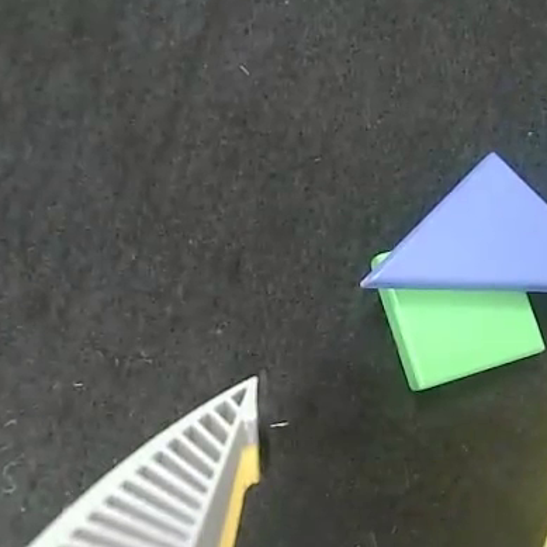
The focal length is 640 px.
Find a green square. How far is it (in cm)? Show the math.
Pixel: (450, 333)
Endpoints: (396, 341), (528, 299)
Apparent span = sqrt((528 - 396)^2 + (341 - 299)^2) = 139 px
Physical span: about 3.5 cm
Distance = focal length * physical span / apparent span = 640 * 3.5 / 139 = 16.1 cm
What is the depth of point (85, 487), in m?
0.152
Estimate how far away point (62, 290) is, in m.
0.159
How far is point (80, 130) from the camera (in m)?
0.165
